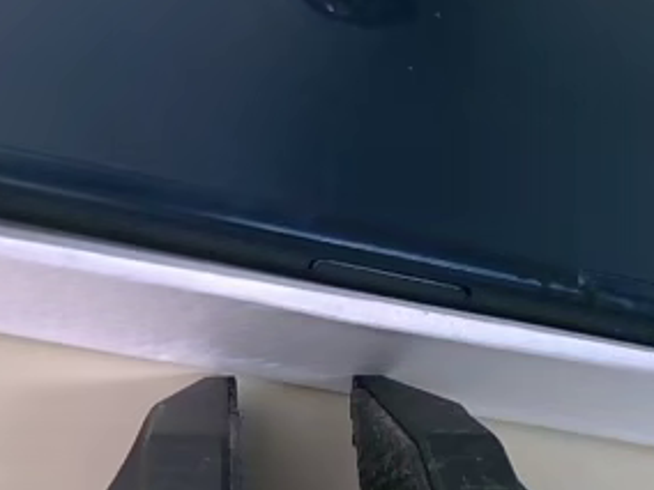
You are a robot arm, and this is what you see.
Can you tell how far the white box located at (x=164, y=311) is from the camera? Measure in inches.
about 3.5 inches

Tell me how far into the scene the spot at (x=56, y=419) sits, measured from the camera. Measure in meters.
about 0.095 meters

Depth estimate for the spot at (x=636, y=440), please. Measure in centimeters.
about 11.2 centimeters

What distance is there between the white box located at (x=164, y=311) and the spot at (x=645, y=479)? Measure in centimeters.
about 6.6 centimeters

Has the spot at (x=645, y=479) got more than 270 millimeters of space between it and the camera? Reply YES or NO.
NO

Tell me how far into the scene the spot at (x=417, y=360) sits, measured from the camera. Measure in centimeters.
about 9.5 centimeters

